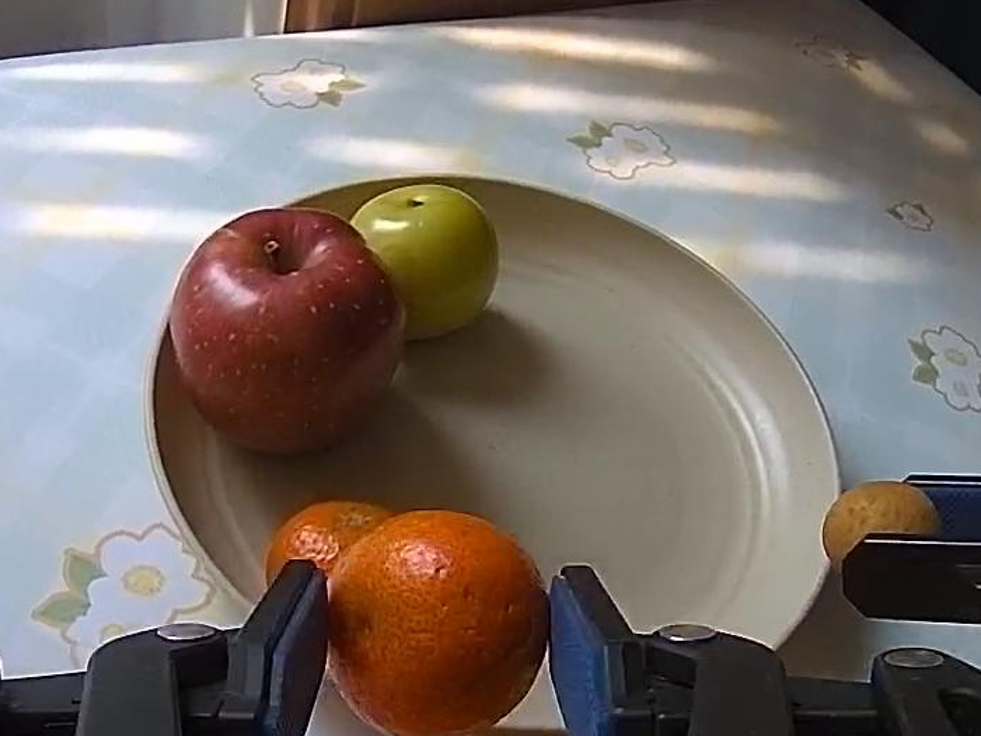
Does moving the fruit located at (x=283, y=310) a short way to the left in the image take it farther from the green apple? yes
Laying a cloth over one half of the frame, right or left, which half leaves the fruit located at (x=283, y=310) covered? left
